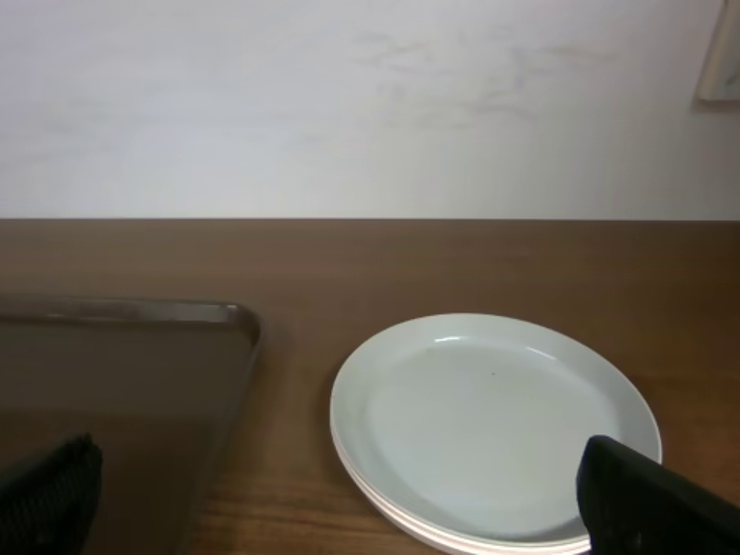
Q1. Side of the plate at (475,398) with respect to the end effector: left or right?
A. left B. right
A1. B. right

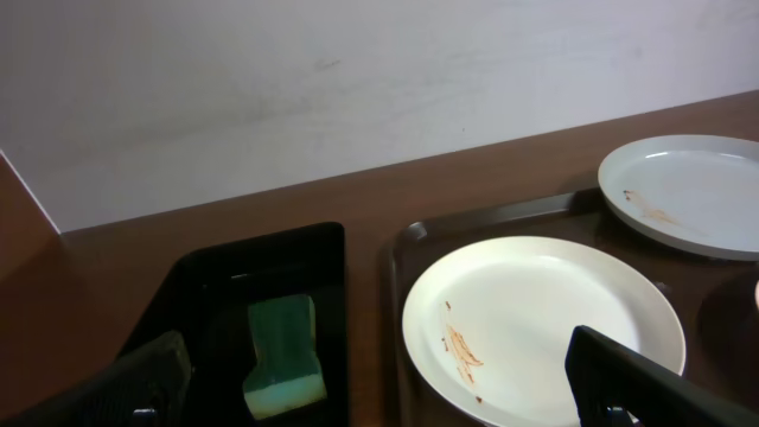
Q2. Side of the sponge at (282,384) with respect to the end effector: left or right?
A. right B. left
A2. B. left

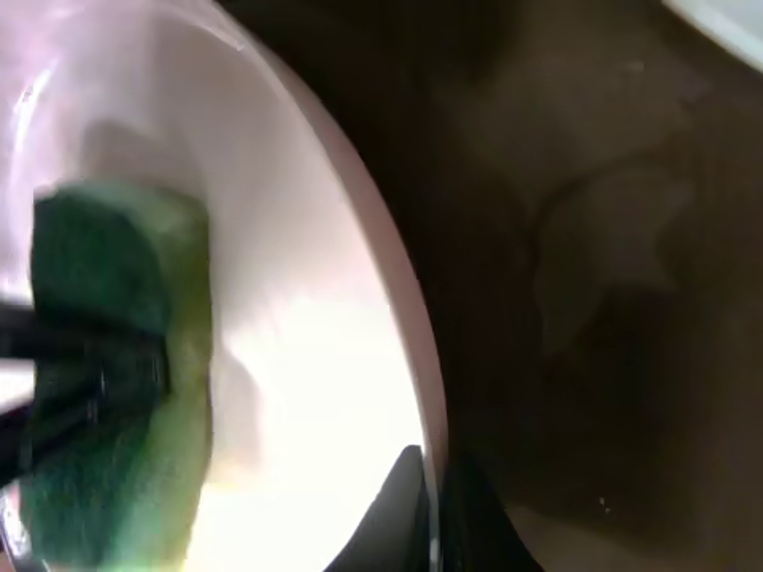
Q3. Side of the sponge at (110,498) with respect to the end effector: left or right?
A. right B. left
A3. B. left

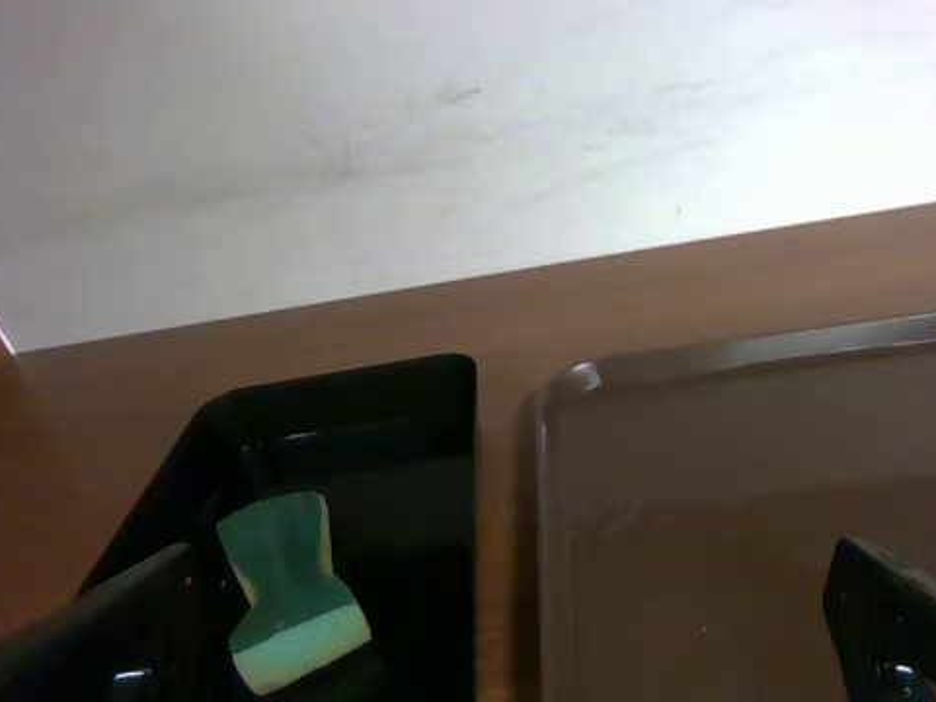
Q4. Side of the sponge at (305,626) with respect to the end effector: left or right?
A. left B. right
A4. A. left

